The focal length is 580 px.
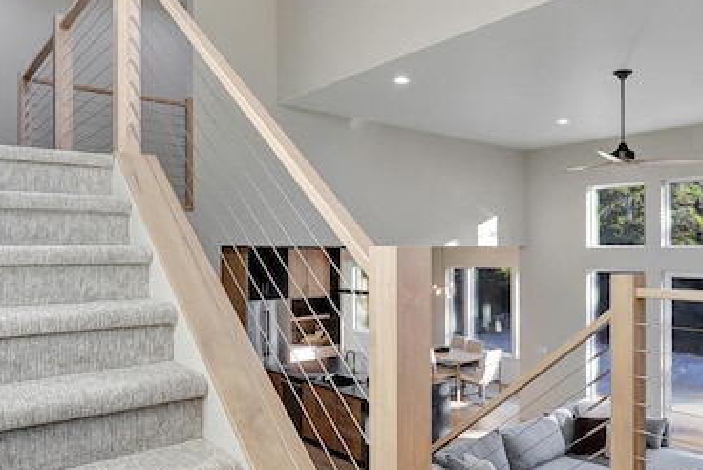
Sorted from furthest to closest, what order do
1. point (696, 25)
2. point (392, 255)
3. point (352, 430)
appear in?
point (352, 430) > point (696, 25) > point (392, 255)

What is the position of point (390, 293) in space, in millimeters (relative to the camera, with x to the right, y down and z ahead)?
(78, 108, 1065)

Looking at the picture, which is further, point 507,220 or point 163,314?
point 507,220

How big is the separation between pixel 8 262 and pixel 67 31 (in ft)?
6.22

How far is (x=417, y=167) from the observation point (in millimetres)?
6519

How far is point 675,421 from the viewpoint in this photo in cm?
645

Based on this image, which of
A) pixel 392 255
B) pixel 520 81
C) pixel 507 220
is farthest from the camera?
pixel 507 220

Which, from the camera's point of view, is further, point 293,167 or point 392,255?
point 293,167

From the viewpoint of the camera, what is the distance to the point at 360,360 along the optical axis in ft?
25.7

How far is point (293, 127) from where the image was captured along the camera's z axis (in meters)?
5.53

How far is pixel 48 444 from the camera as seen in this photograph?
60.2 inches

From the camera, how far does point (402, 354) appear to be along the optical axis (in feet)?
3.49

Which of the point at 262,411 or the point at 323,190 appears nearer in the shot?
the point at 323,190

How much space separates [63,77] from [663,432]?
5974 mm

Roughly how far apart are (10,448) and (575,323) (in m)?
7.04

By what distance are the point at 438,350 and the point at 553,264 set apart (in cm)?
246

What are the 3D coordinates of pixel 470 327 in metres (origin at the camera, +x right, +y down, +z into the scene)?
(2.18, 1.67, 10.13)

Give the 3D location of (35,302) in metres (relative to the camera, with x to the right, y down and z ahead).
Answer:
(-0.94, 0.21, 1.93)

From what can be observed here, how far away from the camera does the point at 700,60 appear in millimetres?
3872

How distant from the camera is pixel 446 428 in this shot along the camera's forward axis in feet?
21.8

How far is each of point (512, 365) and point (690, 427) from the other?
2.81 metres

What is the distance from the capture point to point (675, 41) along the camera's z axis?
3496 mm

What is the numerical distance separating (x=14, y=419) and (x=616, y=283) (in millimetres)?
1700
